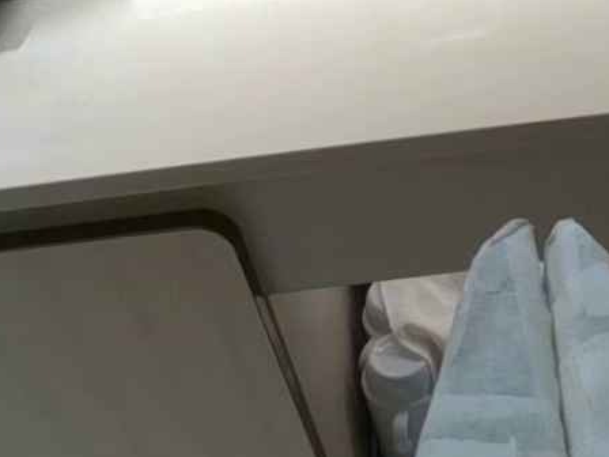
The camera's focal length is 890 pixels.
How far off is the spot at pixel (x=297, y=148) from whoever took this picture? Roughly is fine.
Answer:
Its depth is about 0.45m.
How far off is the spot at pixel (x=331, y=12) from whoever took this picture? Roughly is fine.
Answer:
Its depth is about 0.54m.
How far off is the spot at pixel (x=373, y=212) from whoever took this picture? Roughly is fine.
Answer:
Its depth is about 0.47m.
How far off is the spot at pixel (x=252, y=223) from whoever took this picture? Roughly is fine.
Answer:
Its depth is about 0.48m.
How far off is the spot at pixel (x=336, y=167) from whoever took this picture? Roughly is fine.
Answer:
Its depth is about 0.45m.
